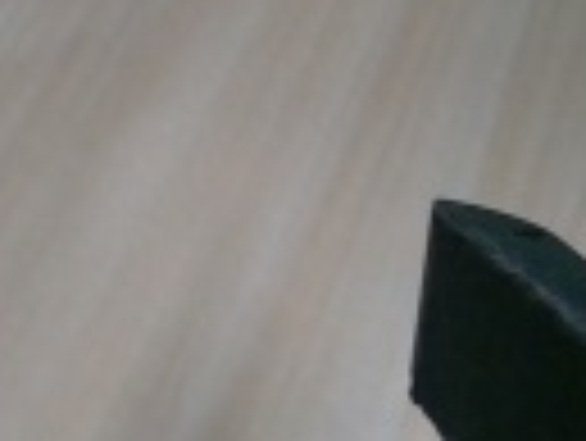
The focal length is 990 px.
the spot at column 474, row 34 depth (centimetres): 25
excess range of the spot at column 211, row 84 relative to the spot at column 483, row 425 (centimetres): 12
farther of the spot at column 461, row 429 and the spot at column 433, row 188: spot at column 433, row 188
